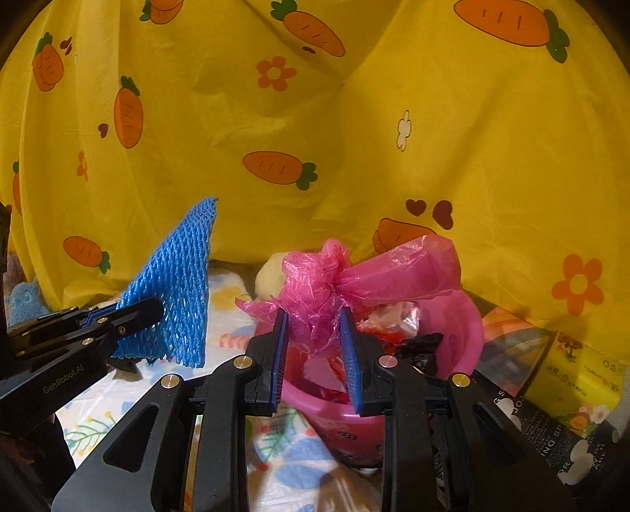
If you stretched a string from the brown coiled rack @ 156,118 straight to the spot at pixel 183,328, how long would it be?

no brown coiled rack visible

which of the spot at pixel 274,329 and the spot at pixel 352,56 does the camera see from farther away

the spot at pixel 352,56

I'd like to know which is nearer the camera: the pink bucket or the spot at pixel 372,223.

the pink bucket

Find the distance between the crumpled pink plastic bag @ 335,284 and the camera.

119 millimetres

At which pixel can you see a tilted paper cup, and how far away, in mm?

not in this picture

